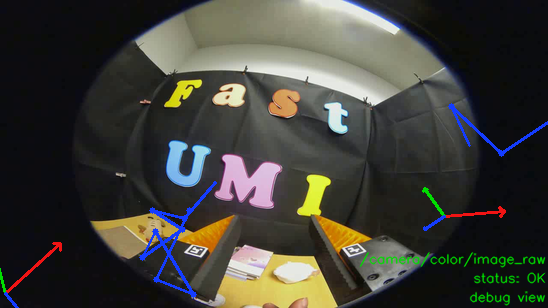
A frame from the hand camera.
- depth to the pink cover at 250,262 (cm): 43
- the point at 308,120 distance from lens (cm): 89
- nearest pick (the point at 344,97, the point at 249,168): point at 249,168
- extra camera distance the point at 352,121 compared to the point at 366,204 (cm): 14
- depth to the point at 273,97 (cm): 89
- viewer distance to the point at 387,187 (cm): 70
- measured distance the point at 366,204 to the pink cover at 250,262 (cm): 83
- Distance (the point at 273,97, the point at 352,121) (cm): 62
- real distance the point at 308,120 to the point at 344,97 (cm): 47
